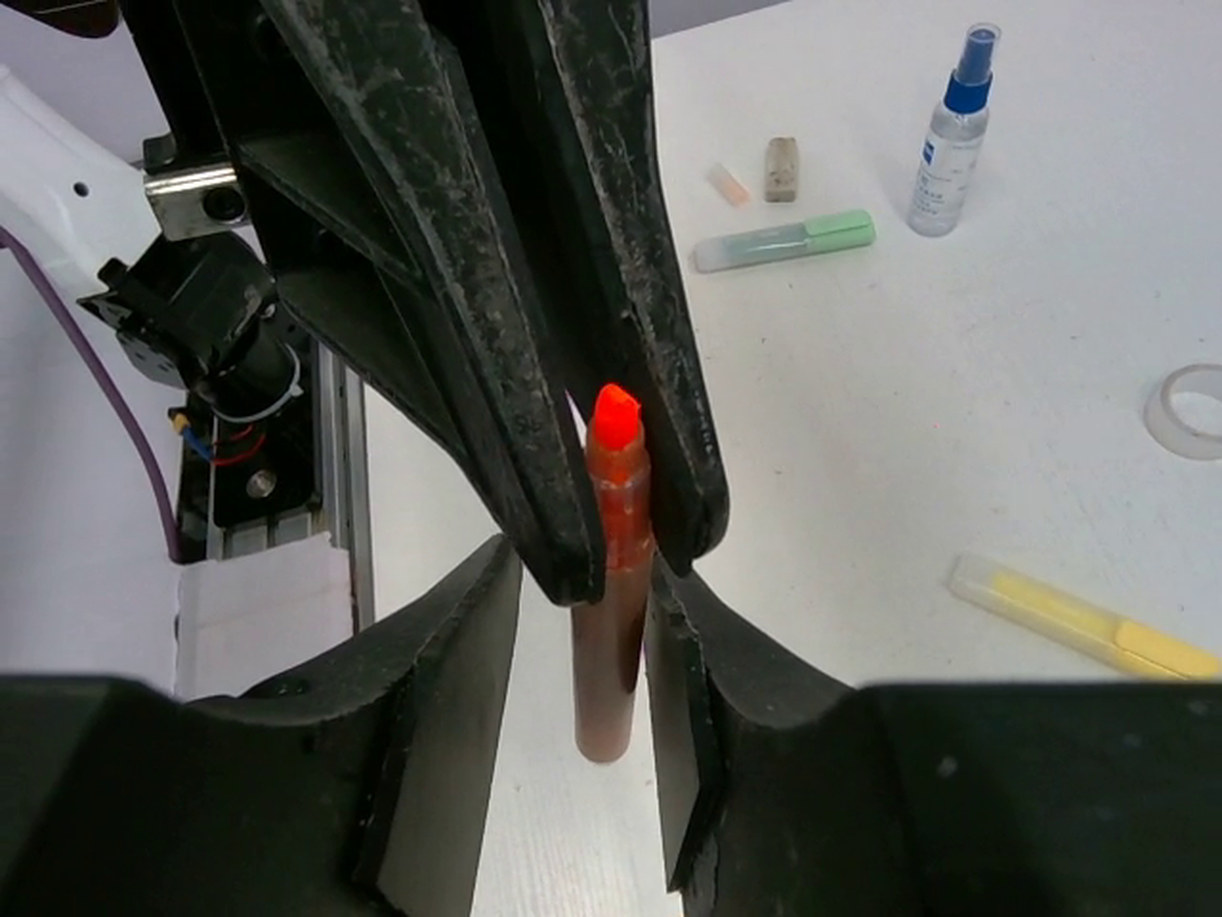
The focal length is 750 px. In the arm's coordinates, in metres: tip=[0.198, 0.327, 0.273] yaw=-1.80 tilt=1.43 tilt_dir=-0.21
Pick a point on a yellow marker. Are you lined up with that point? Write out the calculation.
Yellow marker: at (1096, 631)
Spot straight below the gripper: (580, 552)
Error right in the picture ≈ 0.204 m
Error up in the picture ≈ 0.055 m, after correcting for the viewing angle (in raw pixels, the point is below the landing spot)
Picture right, in the arm's axes = (cos(yaw), sin(yaw)) = (cos(-1.80), sin(-1.80)) = (-0.227, -0.974)
Picture up, in the arm's axes = (-sin(yaw), cos(yaw)) = (0.974, -0.227)
Move = error right · picture right + error up · picture up = 0.204 · (-0.227, -0.974) + 0.055 · (0.974, -0.227) = (0.007, -0.211) m
Target = tip + move = (0.198, 0.327) + (0.007, -0.211) = (0.205, 0.116) m
Length of the move = √(0.007² + (-0.211)²) = 0.211 m
Lined up (within 0.02 m)? 0.211 ≥ 0.02, so no
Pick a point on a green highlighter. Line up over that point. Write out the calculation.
Green highlighter: at (842, 230)
Spot straight below the gripper: (580, 552)
Error right in the picture ≈ 0.124 m
Error up in the picture ≈ 0.325 m
Picture right, in the arm's axes = (cos(yaw), sin(yaw)) = (cos(-1.80), sin(-1.80)) = (-0.227, -0.974)
Picture up, in the arm's axes = (-sin(yaw), cos(yaw)) = (0.974, -0.227)
Move = error right · picture right + error up · picture up = 0.124 · (-0.227, -0.974) + 0.325 · (0.974, -0.227) = (0.288, -0.195) m
Target = tip + move = (0.198, 0.327) + (0.288, -0.195) = (0.486, 0.132) m
Length of the move = √(0.288² + (-0.195)²) = 0.348 m
Lined up already (within 0.02 m)? 0.348 ≥ 0.02, so no
